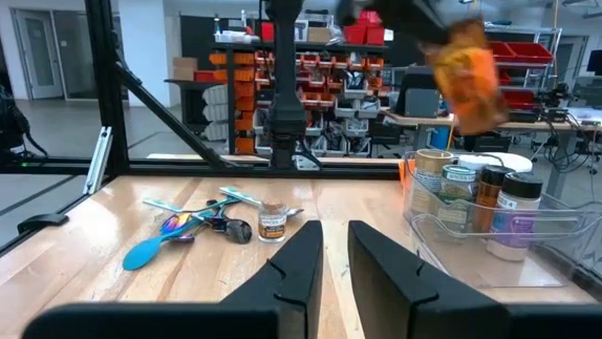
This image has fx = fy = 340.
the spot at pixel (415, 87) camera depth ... 221.4 cm
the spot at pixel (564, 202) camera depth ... 266.7 cm
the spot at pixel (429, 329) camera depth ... 5.3 cm
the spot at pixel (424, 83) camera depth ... 220.9 cm
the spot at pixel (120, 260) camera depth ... 42.1 cm
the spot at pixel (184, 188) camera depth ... 67.0 cm
